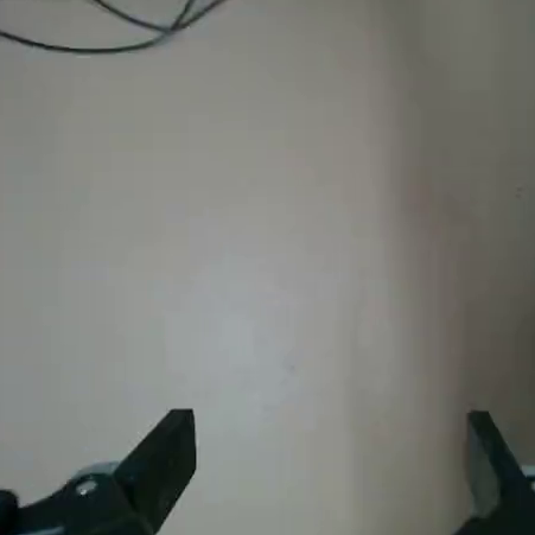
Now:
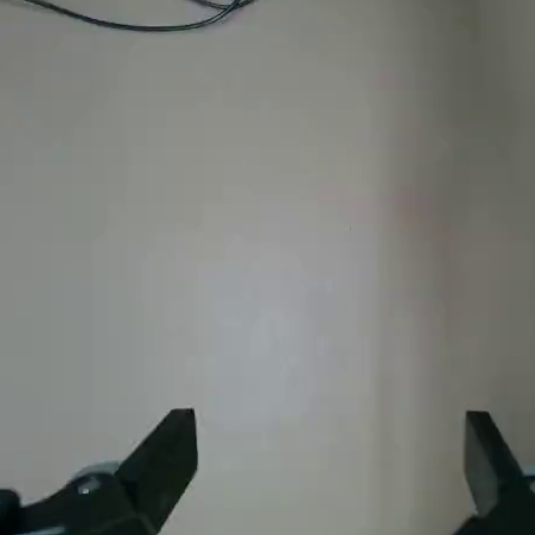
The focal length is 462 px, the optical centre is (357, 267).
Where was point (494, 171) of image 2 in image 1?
[433, 179]
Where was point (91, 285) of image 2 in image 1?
[46, 299]
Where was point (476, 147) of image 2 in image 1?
[415, 156]
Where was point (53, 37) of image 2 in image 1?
[3, 60]
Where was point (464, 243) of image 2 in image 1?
[407, 249]
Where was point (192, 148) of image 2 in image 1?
[141, 164]
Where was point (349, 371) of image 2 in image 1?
[300, 377]
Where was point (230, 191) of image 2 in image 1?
[179, 205]
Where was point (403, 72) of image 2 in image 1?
[342, 87]
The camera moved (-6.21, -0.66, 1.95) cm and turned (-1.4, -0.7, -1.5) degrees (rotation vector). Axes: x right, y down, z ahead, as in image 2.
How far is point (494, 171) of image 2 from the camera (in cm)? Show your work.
Same point in image 1: (433, 179)
Lens distortion: small
Corrected for the turn = (433, 179) rotated by (1.4, 0.7, 1.5) degrees = (442, 169)
Disparity in x = 442 − 494 = -52 px
Pixels from centre = 442 − 357 = 85 px
Depth = (focal length × move right − pixels from centre × move ahead) ÷ disparity = (462 × (-6.21) − 85 × 1.95) ÷ (-52) = (-2869.02 − 165.75) ÷ (-52) = -3034.77 ÷ (-52) = 58.4 cm
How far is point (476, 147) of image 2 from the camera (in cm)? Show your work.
Same point in image 1: (415, 156)
Lens distortion: small
Corrected for the turn = (415, 156) rotated by (1.4, 0.7, 1.5) degrees = (424, 145)
Disparity in x = 424 − 476 = -52 px
Pixels from centre = 424 − 357 = 67 px
Depth = (focal length × move right − pixels from centre × move ahead) ÷ disparity = (462 × (-6.21) − 67 × 1.95) ÷ (-52) = (-2869.02 − 130.65) ÷ (-52) = -2999.67 ÷ (-52) = 57.7 cm
